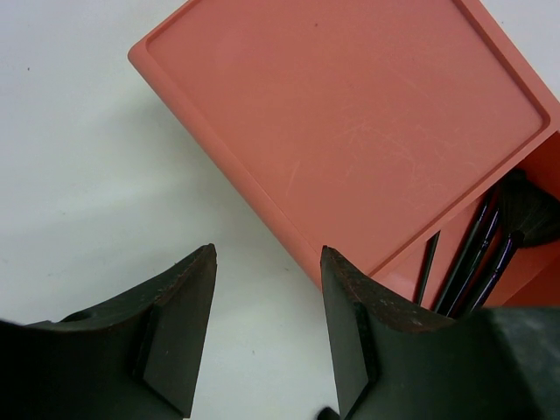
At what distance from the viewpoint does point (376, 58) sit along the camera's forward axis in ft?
0.673

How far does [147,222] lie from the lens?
0.345 metres

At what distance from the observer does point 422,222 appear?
0.210m

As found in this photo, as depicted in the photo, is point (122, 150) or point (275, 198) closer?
point (275, 198)

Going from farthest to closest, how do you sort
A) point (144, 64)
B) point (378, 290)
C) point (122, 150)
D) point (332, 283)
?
point (122, 150), point (144, 64), point (332, 283), point (378, 290)

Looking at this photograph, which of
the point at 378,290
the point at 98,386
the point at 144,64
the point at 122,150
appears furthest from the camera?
the point at 122,150

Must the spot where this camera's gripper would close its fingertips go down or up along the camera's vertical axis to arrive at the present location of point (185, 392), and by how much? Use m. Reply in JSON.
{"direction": "down", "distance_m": 0.039}

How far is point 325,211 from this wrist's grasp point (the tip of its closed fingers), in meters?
0.068

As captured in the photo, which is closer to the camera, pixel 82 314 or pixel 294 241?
pixel 82 314

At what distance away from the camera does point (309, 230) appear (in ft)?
0.677

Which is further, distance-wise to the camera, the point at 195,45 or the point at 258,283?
the point at 258,283

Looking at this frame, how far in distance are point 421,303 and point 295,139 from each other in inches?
7.03

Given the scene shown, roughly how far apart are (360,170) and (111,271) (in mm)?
275

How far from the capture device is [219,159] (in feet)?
0.661

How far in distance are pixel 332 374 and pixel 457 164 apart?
0.255 m

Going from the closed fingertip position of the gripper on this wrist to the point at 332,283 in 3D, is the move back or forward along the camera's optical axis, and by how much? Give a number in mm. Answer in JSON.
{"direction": "back", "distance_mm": 29}

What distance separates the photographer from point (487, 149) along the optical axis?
0.687ft

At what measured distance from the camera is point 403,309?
7.9 centimetres

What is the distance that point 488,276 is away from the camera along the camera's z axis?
0.910 feet

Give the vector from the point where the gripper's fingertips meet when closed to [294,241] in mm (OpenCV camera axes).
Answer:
(13, 0, 55)

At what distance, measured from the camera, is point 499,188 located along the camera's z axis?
0.270 meters

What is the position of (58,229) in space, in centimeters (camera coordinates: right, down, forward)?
(-22.7, 1.9, 34.2)

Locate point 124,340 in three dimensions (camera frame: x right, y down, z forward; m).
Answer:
(-0.031, 0.026, 0.067)

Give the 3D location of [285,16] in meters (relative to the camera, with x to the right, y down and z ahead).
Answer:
(0.001, -0.115, 0.202)

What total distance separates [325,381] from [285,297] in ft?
0.327

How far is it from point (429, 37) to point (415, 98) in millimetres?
38

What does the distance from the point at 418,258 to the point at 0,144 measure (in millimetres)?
411
